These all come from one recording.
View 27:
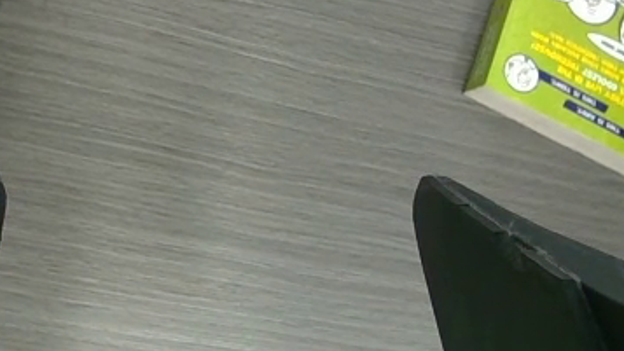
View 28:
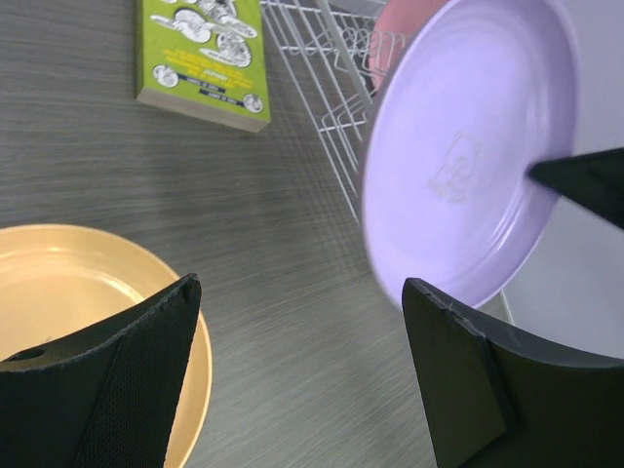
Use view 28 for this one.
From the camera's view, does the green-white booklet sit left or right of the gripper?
Left

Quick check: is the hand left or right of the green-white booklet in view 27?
Left

